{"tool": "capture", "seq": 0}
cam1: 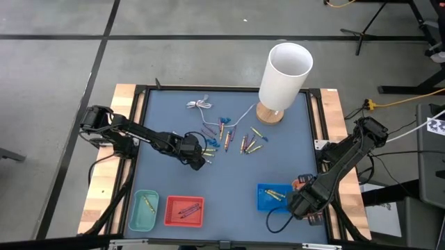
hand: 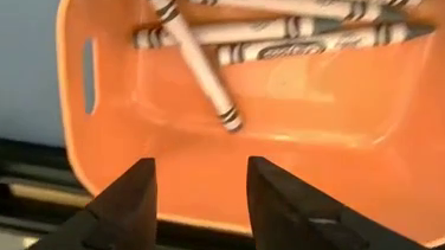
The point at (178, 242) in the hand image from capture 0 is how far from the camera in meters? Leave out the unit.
0.255
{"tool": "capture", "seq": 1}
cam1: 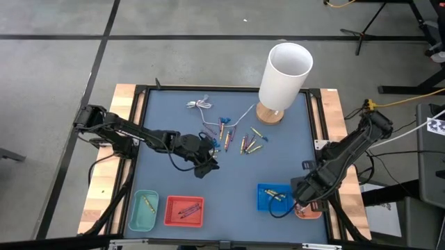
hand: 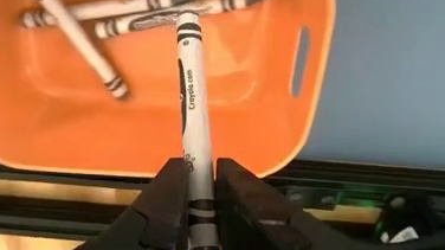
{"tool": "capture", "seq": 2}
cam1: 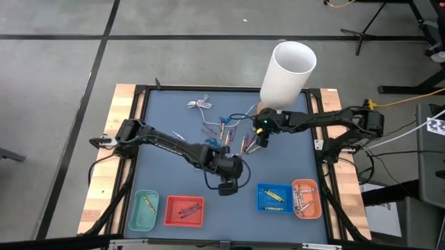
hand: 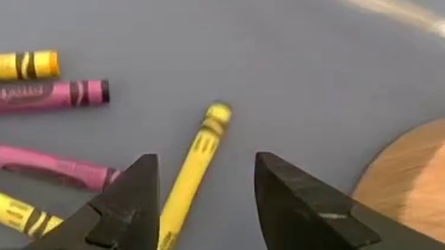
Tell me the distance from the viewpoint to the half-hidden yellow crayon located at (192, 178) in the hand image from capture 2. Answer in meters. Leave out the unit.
0.136
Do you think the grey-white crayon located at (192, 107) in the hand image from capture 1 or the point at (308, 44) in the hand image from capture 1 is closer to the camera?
grey-white crayon located at (192, 107) in the hand image from capture 1
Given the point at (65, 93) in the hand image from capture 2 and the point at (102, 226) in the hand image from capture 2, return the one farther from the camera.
point at (65, 93) in the hand image from capture 2
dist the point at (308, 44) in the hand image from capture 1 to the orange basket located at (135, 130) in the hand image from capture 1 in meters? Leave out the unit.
0.094
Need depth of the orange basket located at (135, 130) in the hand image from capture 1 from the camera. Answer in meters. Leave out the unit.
0.198
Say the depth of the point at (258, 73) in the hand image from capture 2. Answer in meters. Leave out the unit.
0.157
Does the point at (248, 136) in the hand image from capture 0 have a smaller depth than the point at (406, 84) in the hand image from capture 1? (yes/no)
Yes
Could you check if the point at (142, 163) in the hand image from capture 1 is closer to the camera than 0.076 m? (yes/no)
No
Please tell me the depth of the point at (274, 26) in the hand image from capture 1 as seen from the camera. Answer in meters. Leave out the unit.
0.197
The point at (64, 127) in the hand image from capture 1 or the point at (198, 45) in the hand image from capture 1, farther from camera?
point at (64, 127) in the hand image from capture 1
